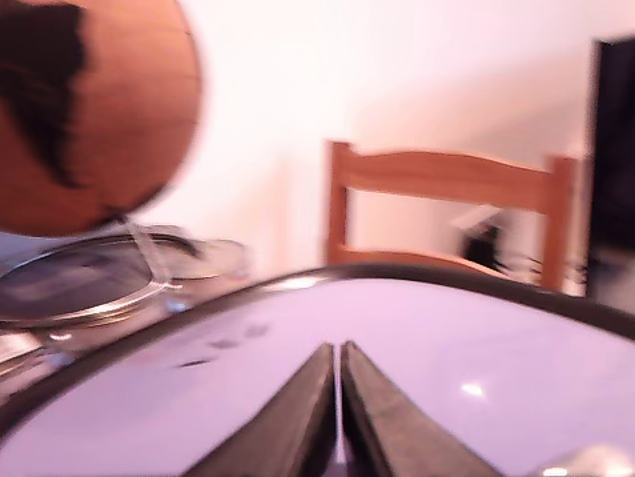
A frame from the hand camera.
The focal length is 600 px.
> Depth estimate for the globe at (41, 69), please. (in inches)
Roughly 14.3 inches from the viewpoint.
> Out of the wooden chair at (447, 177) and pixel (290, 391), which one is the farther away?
I think the wooden chair at (447, 177).
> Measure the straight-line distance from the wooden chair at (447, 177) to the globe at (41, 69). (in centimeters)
Roughly 51.4 centimeters in a straight line.
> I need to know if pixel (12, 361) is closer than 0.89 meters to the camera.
Yes
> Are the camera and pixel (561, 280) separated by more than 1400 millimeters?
No
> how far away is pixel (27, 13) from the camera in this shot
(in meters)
It's roughly 0.361 meters from the lens.
